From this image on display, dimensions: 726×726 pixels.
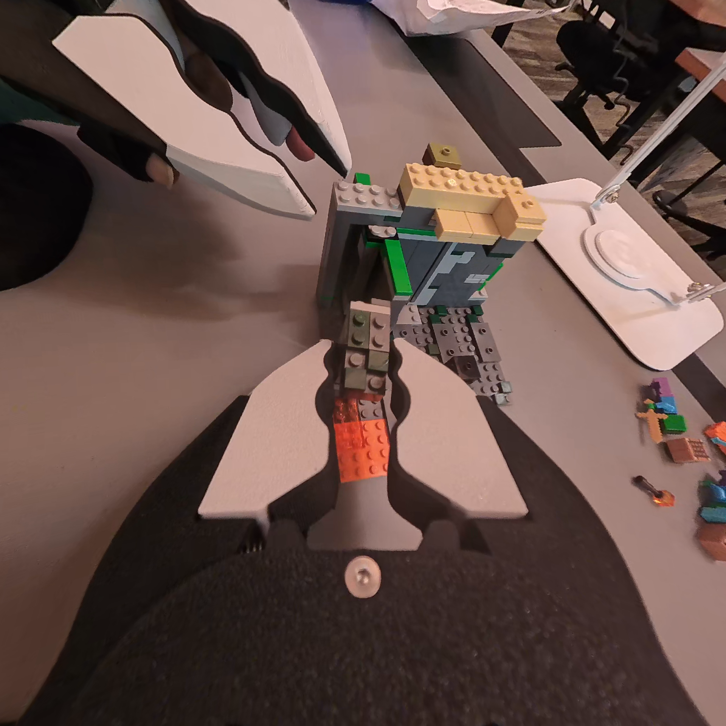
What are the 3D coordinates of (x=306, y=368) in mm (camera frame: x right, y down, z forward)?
(-20, 2, 107)

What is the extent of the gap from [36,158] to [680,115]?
492 millimetres

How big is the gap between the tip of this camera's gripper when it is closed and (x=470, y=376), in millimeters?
88

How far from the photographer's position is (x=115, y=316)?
6.98 inches

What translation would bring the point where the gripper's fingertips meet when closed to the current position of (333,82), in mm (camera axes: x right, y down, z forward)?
(-33, -303, 195)

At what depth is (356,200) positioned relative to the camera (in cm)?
14.0

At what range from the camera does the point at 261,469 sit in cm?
7.1

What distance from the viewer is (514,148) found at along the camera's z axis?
374 mm

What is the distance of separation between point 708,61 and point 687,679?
1750 mm

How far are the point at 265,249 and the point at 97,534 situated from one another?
0.188 m

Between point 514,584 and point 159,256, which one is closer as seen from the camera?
point 514,584

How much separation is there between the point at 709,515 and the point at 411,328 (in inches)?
9.48

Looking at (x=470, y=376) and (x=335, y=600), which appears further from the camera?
(x=470, y=376)

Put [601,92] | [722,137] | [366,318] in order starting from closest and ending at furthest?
[366,318] < [722,137] < [601,92]

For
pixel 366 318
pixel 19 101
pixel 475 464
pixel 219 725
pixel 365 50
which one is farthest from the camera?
pixel 365 50

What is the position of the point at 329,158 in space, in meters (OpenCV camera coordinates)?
(-0.015, -0.090, 0.134)

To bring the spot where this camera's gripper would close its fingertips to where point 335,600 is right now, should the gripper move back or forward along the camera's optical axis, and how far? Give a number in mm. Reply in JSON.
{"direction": "back", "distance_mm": 97}

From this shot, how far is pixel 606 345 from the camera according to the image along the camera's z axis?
26.6 cm

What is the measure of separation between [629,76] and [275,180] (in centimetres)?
201.3

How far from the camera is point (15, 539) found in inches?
5.07

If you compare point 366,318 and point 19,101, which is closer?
point 366,318

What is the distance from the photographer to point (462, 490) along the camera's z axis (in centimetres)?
6.7

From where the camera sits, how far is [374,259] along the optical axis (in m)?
0.159

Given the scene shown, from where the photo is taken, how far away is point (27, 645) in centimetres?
11.7

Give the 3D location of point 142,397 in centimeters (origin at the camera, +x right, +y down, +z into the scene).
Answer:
(-11.8, 1.9, 16.3)

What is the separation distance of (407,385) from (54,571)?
167mm

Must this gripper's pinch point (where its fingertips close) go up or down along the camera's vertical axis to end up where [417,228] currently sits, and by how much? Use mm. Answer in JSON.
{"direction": "up", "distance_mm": 61}
